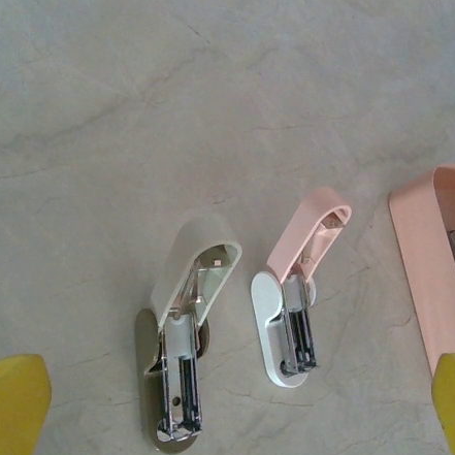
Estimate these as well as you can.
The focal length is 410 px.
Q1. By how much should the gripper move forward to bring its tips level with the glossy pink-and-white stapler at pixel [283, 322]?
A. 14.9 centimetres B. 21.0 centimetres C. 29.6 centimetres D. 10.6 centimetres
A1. D

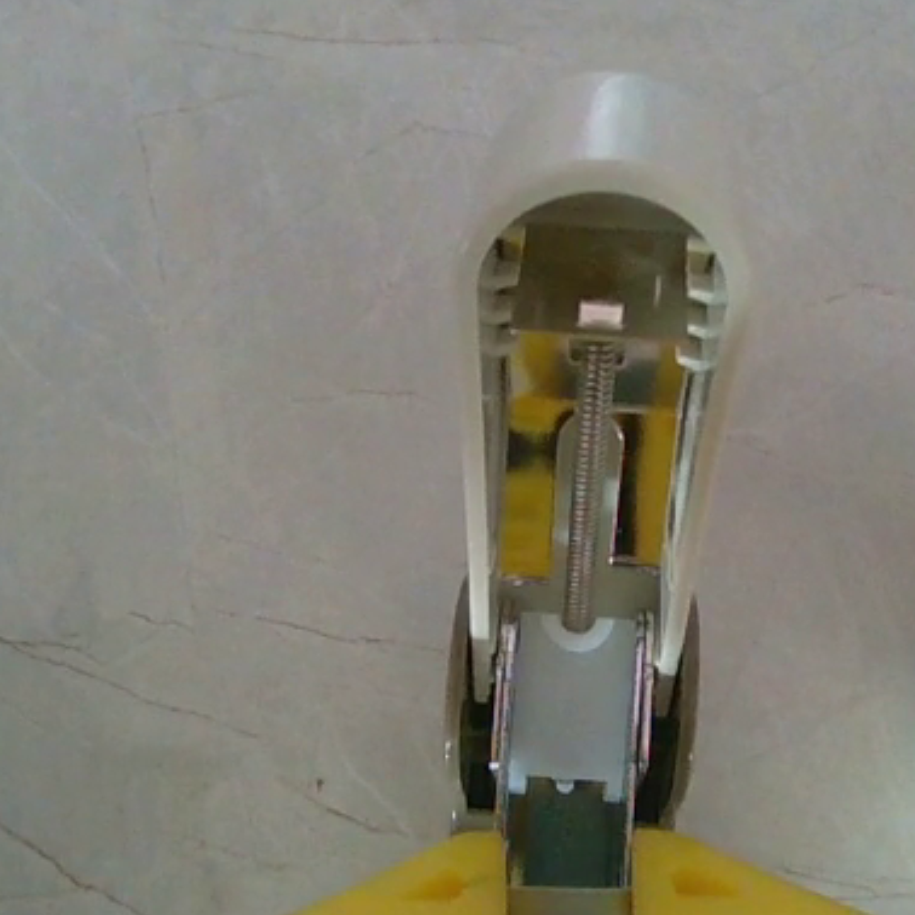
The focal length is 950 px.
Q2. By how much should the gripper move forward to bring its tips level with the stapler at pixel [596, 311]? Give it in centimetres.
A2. 0.7 centimetres

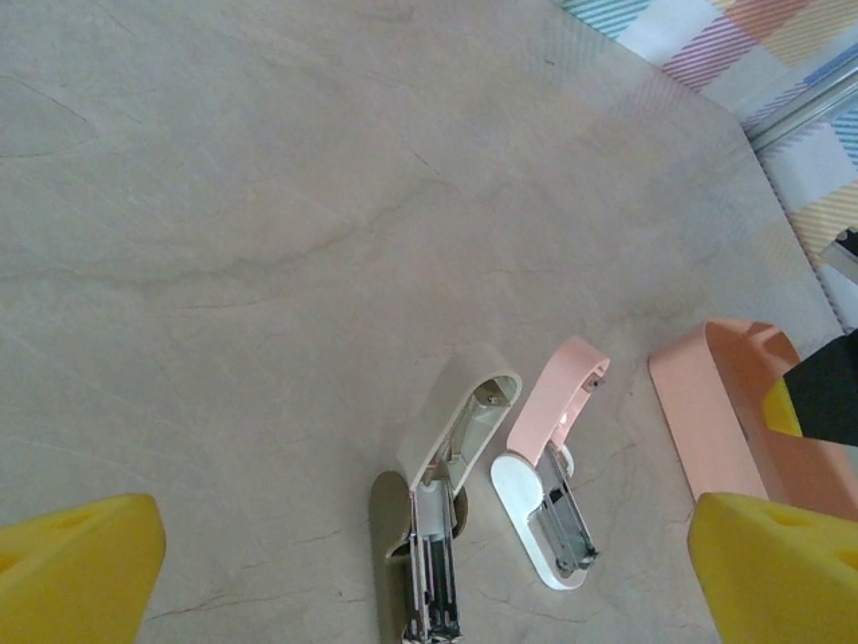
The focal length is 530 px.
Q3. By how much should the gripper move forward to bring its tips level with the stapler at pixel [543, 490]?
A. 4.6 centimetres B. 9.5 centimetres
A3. B

